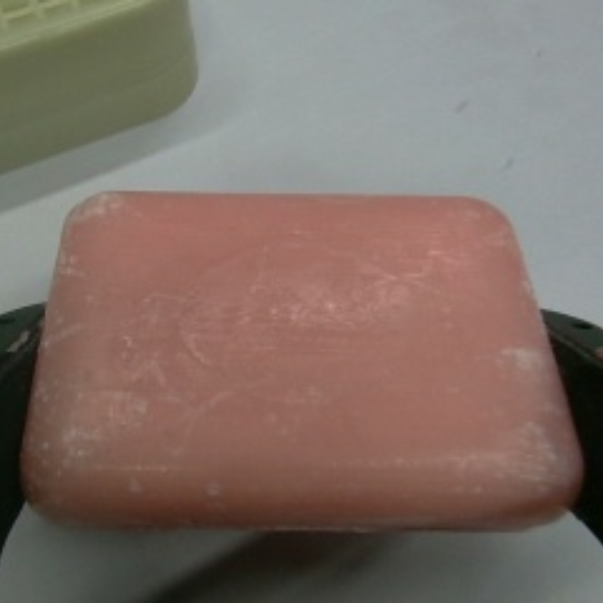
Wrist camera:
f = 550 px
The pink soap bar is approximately 4.9 centimeters in width.
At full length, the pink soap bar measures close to 7.0 centimeters.
